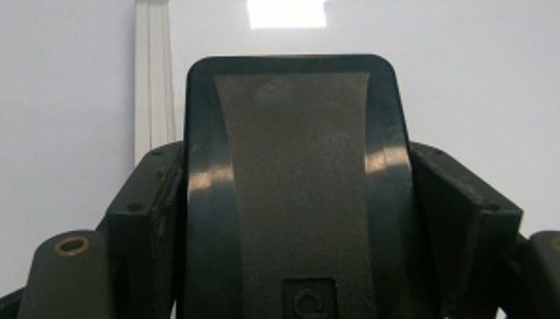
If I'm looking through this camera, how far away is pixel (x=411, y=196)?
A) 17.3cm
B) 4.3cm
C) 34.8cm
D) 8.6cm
D
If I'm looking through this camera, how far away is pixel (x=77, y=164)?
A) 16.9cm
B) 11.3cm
A
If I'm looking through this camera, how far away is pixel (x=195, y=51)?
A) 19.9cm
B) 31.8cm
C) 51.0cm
A
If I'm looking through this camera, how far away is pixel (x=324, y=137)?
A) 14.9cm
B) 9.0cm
B
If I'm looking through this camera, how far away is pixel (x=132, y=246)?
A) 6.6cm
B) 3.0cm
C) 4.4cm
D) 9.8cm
A
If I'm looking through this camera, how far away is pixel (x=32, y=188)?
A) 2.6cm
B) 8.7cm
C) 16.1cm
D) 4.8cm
C
